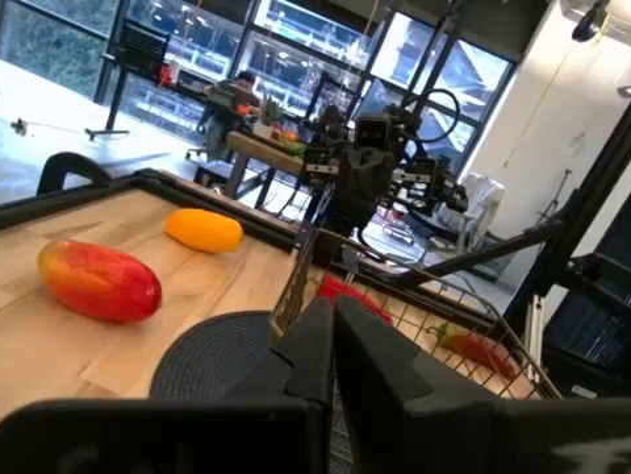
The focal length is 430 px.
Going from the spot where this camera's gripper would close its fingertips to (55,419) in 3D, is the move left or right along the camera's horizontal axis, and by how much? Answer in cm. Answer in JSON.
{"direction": "left", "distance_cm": 2.6}

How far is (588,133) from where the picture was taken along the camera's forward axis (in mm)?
3939

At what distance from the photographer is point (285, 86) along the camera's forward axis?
13.323 feet

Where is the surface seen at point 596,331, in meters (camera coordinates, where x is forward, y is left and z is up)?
(0.818, -0.524, -0.176)

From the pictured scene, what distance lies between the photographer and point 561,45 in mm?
3871

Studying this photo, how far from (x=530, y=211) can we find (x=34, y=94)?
491.2 centimetres

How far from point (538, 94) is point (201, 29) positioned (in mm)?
3130

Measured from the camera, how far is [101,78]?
4.091 m

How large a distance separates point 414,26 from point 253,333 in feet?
14.077

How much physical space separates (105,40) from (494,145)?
384.2 cm

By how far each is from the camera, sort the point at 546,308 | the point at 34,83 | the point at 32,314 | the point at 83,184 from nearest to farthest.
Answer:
the point at 32,314
the point at 83,184
the point at 546,308
the point at 34,83

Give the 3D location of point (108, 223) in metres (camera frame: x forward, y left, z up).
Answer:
(0.576, 0.289, 0.019)

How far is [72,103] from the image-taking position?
162.90 inches

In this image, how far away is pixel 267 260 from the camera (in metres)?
0.697

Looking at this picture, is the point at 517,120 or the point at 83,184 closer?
the point at 83,184

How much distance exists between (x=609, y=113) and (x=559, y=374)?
4.020m

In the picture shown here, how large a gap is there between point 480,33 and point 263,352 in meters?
4.435

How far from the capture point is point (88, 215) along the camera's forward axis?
576 mm

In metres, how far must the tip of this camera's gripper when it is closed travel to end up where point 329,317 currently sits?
0.019

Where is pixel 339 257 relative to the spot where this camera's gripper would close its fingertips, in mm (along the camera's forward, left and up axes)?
(663, -38, -17)

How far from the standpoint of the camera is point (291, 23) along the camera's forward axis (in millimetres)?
3962

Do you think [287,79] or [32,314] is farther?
[287,79]

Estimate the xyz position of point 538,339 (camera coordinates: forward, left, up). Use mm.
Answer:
(709, -362, -166)

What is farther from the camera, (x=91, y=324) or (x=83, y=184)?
(x=83, y=184)

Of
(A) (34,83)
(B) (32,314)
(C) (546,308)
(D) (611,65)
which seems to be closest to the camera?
(B) (32,314)

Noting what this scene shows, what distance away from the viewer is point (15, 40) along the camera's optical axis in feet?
13.267

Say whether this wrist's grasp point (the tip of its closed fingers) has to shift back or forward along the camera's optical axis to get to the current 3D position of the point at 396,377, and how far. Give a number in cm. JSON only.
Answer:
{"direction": "back", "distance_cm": 4.4}
